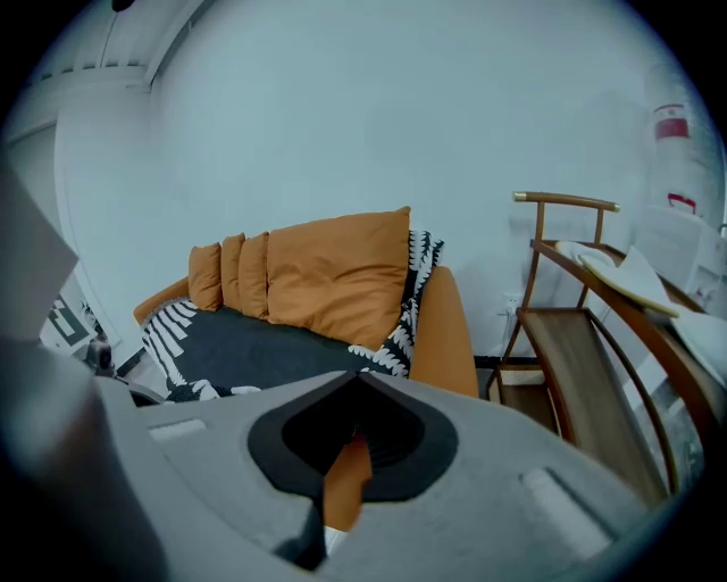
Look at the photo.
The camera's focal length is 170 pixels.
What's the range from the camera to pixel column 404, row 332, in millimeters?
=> 395
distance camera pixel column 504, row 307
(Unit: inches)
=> 21.0
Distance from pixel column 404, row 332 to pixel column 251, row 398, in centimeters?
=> 36.9
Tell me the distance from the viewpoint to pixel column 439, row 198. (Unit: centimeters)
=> 45.9
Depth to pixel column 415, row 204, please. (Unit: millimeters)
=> 488
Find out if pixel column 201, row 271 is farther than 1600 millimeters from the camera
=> Nope.
